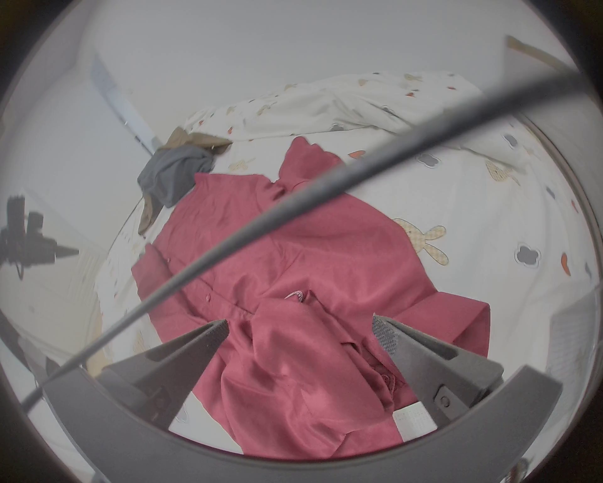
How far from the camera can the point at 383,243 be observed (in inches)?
5.56

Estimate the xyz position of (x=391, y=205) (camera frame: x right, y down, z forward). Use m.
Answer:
(0.129, -0.052, 0.212)

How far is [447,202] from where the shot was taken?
18.3 centimetres

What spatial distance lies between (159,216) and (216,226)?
1.293ft

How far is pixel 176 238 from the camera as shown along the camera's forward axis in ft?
1.116

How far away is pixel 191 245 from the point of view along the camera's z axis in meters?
0.296

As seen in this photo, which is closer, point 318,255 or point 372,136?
point 318,255

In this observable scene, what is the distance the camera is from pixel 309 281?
169 millimetres

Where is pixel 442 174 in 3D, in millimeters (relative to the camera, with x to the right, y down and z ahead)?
(239, -114, 208)

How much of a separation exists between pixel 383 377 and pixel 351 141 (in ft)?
1.346

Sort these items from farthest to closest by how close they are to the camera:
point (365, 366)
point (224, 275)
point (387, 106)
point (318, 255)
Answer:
point (387, 106)
point (224, 275)
point (318, 255)
point (365, 366)

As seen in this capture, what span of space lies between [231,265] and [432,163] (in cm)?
37.6

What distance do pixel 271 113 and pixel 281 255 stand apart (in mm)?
512

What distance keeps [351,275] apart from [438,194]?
0.194 m

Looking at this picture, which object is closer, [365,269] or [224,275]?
[365,269]

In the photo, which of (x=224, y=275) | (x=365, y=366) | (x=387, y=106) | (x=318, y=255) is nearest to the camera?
(x=365, y=366)

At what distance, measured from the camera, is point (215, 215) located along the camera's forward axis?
30.4cm

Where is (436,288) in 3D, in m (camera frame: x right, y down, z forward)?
(0.148, 0.051, 0.142)

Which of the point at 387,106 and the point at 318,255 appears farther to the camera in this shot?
the point at 387,106

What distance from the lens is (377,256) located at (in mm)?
143

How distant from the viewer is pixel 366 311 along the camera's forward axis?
13.9 cm

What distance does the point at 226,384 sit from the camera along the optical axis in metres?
0.137

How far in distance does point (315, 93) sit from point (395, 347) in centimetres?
53.9
